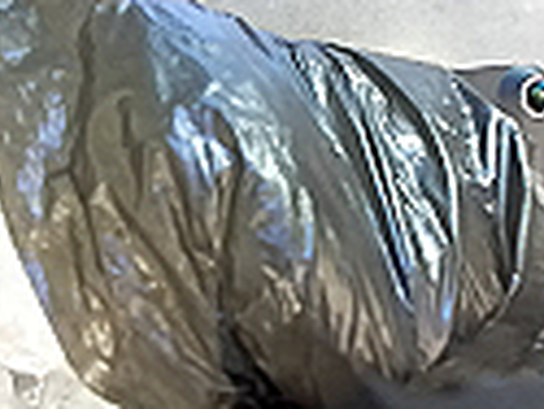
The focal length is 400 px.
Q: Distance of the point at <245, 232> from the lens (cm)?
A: 12.2 centimetres
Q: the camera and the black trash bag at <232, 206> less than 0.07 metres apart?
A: nope
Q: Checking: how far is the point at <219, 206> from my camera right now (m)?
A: 0.123 metres
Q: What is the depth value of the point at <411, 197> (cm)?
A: 13.8 centimetres
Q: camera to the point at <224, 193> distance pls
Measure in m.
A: 0.123 metres
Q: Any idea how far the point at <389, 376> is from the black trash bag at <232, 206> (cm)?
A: 7.2 centimetres
